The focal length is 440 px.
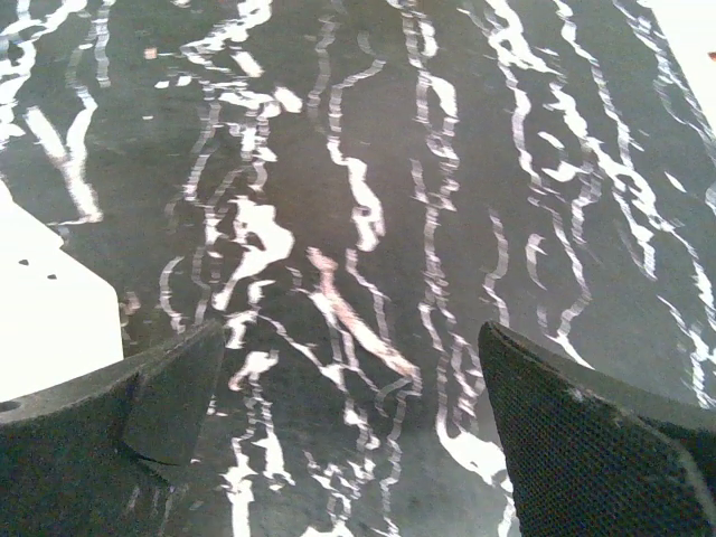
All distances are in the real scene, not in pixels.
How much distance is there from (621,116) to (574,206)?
0.070 metres

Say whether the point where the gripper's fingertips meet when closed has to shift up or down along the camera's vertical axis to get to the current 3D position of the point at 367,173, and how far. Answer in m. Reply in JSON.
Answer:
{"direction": "up", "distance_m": 0.071}

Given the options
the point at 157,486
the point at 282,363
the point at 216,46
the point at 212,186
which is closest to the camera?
the point at 157,486

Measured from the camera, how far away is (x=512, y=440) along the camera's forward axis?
120mm

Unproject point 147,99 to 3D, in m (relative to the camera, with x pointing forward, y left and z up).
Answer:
(0.238, 0.116, 0.095)

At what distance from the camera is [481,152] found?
0.776ft

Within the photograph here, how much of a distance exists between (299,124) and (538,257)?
0.143 m

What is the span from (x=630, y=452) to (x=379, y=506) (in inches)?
5.28

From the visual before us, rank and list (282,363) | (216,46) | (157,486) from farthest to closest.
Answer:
(216,46) > (282,363) > (157,486)

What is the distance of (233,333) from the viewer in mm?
199

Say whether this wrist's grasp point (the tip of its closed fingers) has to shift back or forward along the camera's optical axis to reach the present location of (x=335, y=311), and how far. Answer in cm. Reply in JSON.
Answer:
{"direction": "forward", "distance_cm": 5.6}

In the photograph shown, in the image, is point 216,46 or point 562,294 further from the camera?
point 216,46

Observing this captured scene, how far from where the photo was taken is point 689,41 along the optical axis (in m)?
0.273

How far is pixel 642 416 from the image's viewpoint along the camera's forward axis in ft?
0.230

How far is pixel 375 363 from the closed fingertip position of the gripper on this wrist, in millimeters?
54

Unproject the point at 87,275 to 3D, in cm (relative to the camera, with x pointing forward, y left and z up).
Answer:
(20.5, 12.7, -0.1)

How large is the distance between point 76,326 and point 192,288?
0.053 m

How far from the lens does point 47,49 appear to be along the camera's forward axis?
24.6 centimetres

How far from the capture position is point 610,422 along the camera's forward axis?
7.4 centimetres

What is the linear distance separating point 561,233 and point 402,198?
0.272 feet

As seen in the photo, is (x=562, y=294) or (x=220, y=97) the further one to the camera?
(x=220, y=97)

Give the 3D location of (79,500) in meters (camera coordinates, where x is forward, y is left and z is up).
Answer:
(0.073, 0.047, -0.038)

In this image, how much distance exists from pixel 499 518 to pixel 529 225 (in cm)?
13.7

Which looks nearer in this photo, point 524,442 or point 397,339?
point 524,442

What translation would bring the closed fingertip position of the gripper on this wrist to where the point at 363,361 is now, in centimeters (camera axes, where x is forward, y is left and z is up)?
(4.9, -0.4, -2.0)

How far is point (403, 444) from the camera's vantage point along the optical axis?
18.8 cm

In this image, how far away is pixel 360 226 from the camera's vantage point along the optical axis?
0.719 feet
